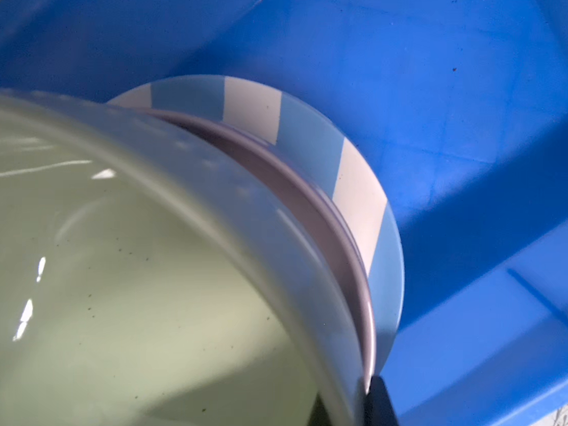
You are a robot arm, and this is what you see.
Give the depth of point (x=91, y=387) relative to the camera. Round it.
Answer: ~15 centimetres
Report the depth value at point (x=448, y=12). Round it.
Answer: ~19 centimetres
Is point (x=419, y=140) further away from the camera than point (x=402, y=405)?
Answer: yes
Between point (x=123, y=347) and point (x=397, y=412), which is further from where the shot was taken?
Answer: point (x=397, y=412)
How far back from the lens is point (x=381, y=242)? Round it.
Answer: ~18 centimetres
